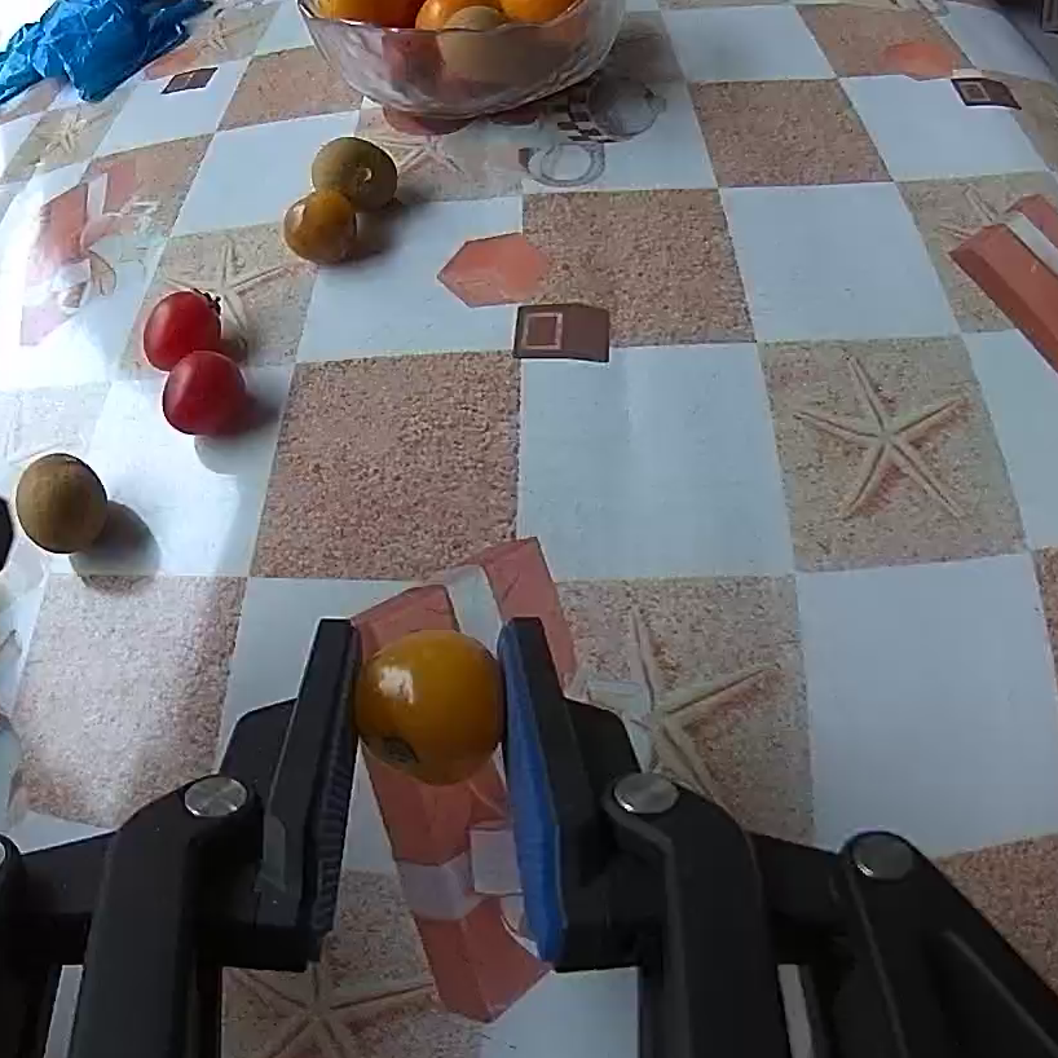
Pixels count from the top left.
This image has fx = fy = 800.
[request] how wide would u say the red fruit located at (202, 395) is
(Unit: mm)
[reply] 22 mm
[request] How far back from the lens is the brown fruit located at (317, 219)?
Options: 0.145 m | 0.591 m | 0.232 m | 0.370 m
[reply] 0.232 m
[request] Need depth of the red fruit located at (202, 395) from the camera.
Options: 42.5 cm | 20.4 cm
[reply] 20.4 cm
